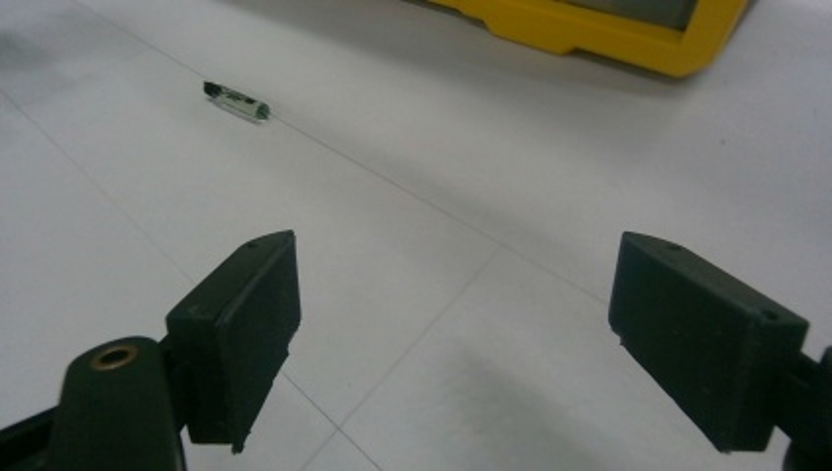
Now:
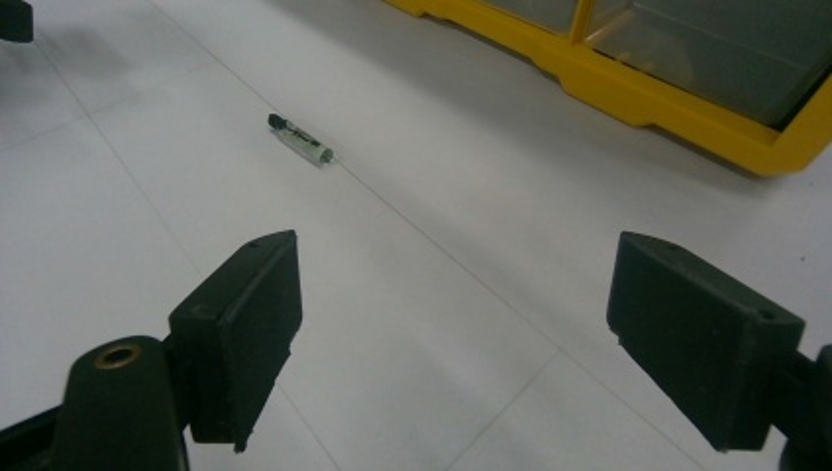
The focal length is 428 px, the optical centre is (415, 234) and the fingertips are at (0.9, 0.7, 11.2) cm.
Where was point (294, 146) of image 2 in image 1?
[232, 109]
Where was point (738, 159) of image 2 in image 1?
[656, 66]
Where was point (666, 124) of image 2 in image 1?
[588, 46]
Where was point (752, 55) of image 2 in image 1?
out of view
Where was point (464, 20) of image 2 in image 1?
out of view
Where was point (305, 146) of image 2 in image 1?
[241, 106]
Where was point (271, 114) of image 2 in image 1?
[206, 83]
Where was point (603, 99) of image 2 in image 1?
[528, 33]
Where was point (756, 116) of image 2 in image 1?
[666, 21]
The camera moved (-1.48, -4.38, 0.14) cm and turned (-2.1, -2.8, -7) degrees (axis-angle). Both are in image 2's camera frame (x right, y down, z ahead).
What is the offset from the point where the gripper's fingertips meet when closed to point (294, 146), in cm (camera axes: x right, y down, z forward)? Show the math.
In image 1: (232, 109)
Lens distortion: small
With the camera's turn undone = (232, 109) rotated by (2.1, 2.8, 7) degrees = (271, 74)
Disparity in y = 74 - 146 = -72 px
Pixels from centre = 74 - 234 = -160 px
Depth = (focal length · move down - pixels from centre · move ahead) / disparity = (428 · (-4.38) - (-160) · 0.14) / (-72) = (-1874.64 - (-22.4)) / (-72) = -1852.24 / (-72) = 25.7 cm
Right of the camera = (x - centre x) · depth / focal length = (294 - 415) · 25.7 / 428 = -7.3 cm
Down from the camera = (y - centre y) · depth / focal length = (146 - 234) · 25.7 / 428 = -5.3 cm
From the fingertips = (right, down, depth) - fingertips = (-7.3, -5.3, 25.7) - (0.9, 0.7, 11.2) = (-8.2, -6.0, 14.5) cm
If I closed now, would that point be between the fingertips? no
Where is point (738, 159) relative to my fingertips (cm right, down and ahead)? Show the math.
In image 1: (656, 66)
Lens distortion: small
With the camera's turn undone = (656, 66) rotated by (2.1, 2.8, 7) degrees = (709, 76)
Disparity in y = 76 - 159 = -83 px
Pixels from centre = 76 - 234 = -158 px
Depth = (focal length · move down - pixels from centre · move ahead) / disparity = (428 · (-4.38) - (-158) · 0.14) / (-83) = (-1874.64 - (-22.12)) / (-83) = -1852.52 / (-83) = 22.3 cm
Right of the camera ≈ 17.1 cm
Down from the camera ≈ -4.0 cm
From the fingertips = (right, down, depth) - fingertips = (17.1, -4.0, 22.3) - (0.9, 0.7, 11.2) = (16.2, -4.7, 11.1) cm
If I closed now, would that point be between the fingertips? no
